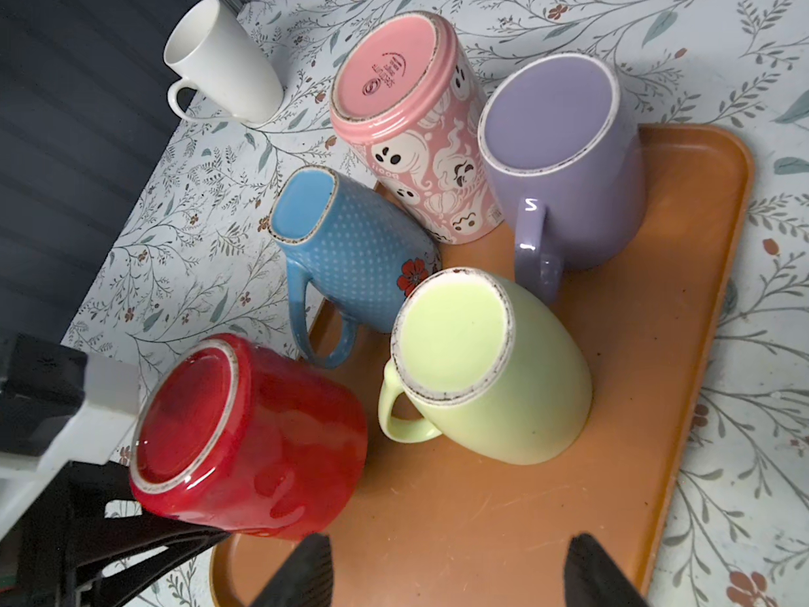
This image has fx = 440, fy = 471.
[request] The red mug at (251, 434) sits on which side of the fingers, left or right?
[reply] Left.
[request] The pale yellow-green mug at (486, 366): how far in front of the fingers, along the direction the hand points? Roughly is fine.
[reply] 3 in.
[request] The orange tray at (452, 532) closer than 4 in to the fingertips? Reply YES or NO.
[reply] NO.
[request] Does the ray from the fingers go within 2 in of the pink mug at (408, 96)? Reply YES or NO.
[reply] NO.
[request] How much left-right adjustment before the fingers are lined up with the purple mug at (560, 148)? Roughly is fine.
[reply] Right: 2 in.
[request] left or right to line up w/ the pale yellow-green mug at (486, 366)?
[reply] Right.
[request] The purple mug at (560, 148): does the gripper go up or down in its camera picture to point straight at it?
[reply] Up.
